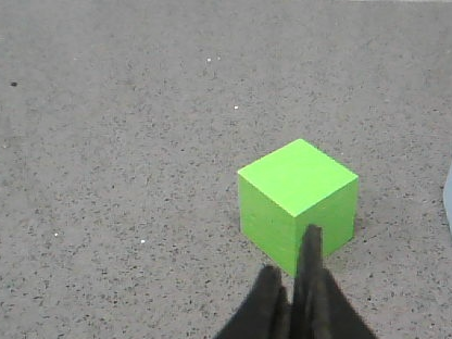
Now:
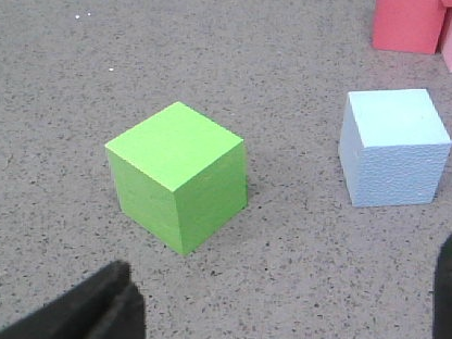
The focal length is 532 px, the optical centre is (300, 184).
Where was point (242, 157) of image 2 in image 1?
[355, 192]
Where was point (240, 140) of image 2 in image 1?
[355, 177]
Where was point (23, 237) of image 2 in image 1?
[157, 246]
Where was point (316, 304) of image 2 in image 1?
[417, 338]
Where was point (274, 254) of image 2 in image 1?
[377, 286]
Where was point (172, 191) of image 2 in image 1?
[293, 217]
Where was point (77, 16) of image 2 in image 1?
[209, 59]
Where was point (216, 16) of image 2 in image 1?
[330, 65]
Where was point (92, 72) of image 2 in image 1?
[220, 108]
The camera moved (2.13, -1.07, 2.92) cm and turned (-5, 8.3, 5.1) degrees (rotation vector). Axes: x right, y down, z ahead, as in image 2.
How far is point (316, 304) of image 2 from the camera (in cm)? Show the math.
In image 1: (417, 338)
Lens distortion: small
Without the rotation = (417, 338) rotated by (5, -8.3, -5.1) degrees = (347, 279)
Disparity in x = 347 - 316 = 31 px
Pixels from centre = 347 - 300 = 47 px
Depth = (focal length * move right - pixels from centre * move ahead) / disparity = (532 * 2.13 - 47 * 2.92) / 31 = (1133.16 - 137.24) / 31 = 995.92 / 31 = 32.1 cm
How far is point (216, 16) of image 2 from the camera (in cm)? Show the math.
In image 1: (330, 65)
Lens distortion: small
Without the rotation = (330, 65) rotated by (5, -8.3, -5.1) degrees = (239, 16)
Disparity in x = 239 - 216 = 23 px
Pixels from centre = 239 - 300 = -61 px
Depth = (focal length * move right - pixels from centre * move ahead) / disparity = (532 * 2.13 - (-61) * 2.92) / 23 = (1133.16 - (-178.12)) / 23 = 1311.28 / 23 = 57.0 cm
